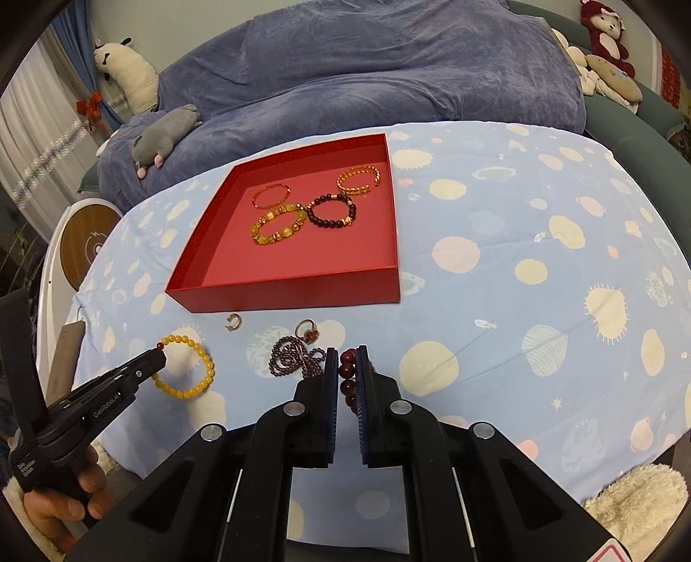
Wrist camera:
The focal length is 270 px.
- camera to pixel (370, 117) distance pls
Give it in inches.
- about 29.5in
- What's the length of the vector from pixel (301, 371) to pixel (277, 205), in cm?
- about 23.8cm
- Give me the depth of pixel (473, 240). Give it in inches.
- about 9.8in
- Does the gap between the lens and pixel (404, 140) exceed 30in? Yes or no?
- no
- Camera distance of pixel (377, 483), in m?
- about 0.153m
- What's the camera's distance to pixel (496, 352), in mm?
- about 184mm
